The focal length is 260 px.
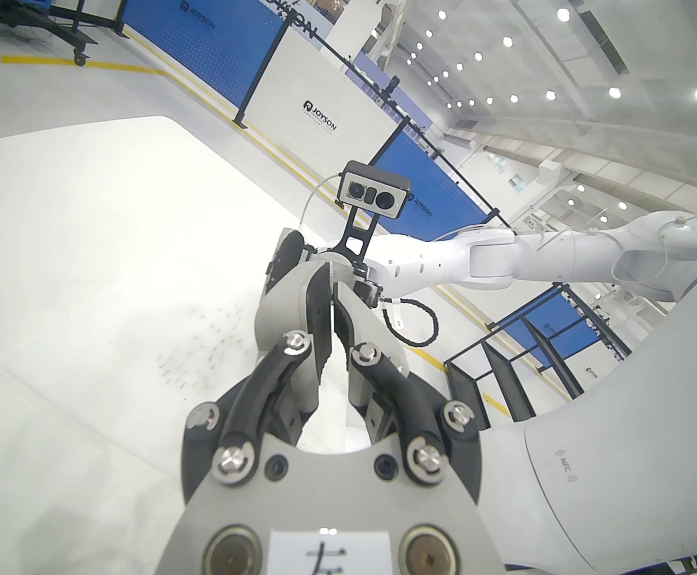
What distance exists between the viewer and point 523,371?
362.9 cm

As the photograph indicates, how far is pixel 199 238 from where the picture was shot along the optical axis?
0.422m

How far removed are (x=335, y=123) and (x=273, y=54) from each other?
100.4 centimetres

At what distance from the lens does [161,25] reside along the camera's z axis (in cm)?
265.5

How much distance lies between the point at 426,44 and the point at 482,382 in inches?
297.35

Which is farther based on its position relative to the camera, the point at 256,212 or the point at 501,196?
the point at 501,196

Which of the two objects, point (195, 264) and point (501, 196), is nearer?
point (195, 264)

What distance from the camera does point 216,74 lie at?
115.99 inches

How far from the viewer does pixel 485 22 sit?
4483 mm

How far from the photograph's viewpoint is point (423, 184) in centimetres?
321.3

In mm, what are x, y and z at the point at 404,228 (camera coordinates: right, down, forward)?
(888, -825, 3539)

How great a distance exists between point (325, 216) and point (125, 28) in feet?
10.649

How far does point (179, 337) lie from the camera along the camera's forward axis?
299 mm

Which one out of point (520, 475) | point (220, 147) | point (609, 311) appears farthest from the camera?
point (609, 311)

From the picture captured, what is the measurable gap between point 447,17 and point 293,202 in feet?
19.256

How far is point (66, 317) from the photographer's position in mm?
235

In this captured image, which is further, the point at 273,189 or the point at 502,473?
the point at 273,189

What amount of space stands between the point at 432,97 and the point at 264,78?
17.743ft

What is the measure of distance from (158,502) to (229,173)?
0.638 m

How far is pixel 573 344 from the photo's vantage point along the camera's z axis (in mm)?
3203

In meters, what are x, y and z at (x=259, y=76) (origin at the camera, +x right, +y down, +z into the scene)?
(-0.938, -2.494, 2.934)

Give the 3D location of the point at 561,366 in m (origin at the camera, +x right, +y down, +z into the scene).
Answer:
(1.432, 0.499, 1.606)

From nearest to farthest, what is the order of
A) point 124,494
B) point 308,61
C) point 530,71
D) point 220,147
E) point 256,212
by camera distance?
point 124,494 < point 256,212 < point 220,147 < point 308,61 < point 530,71
